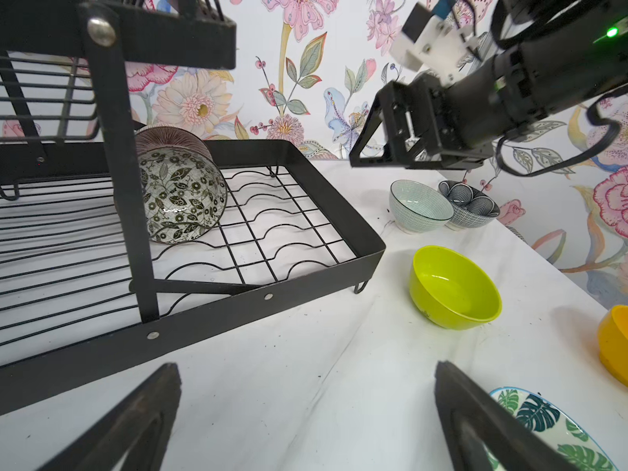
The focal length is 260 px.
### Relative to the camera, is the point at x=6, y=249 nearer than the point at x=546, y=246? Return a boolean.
true

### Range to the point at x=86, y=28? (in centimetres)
~9 cm

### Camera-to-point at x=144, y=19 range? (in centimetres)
~10 cm

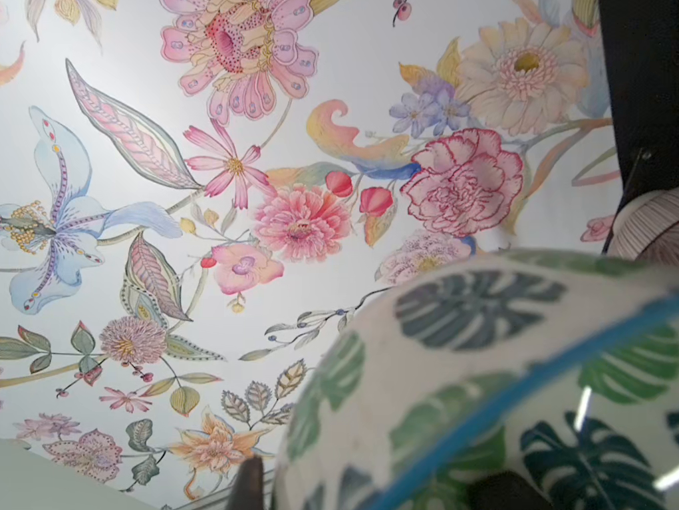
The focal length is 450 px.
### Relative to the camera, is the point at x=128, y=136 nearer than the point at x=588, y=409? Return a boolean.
false

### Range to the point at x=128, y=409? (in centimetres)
~68 cm

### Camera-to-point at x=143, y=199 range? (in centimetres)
~44 cm

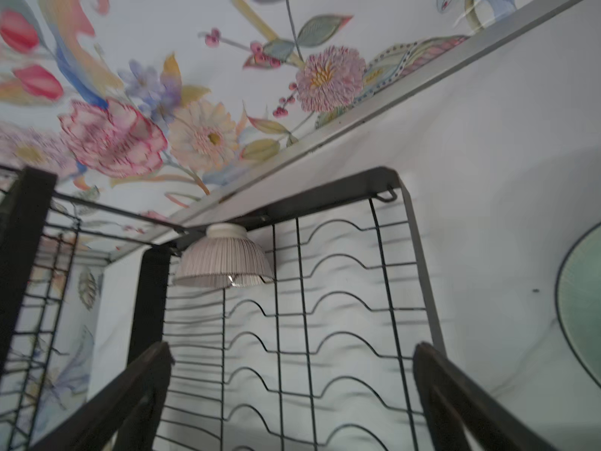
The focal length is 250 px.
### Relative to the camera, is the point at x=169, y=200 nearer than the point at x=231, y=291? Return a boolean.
false

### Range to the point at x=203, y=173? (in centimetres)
~43 cm

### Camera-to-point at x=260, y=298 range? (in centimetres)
~32 cm

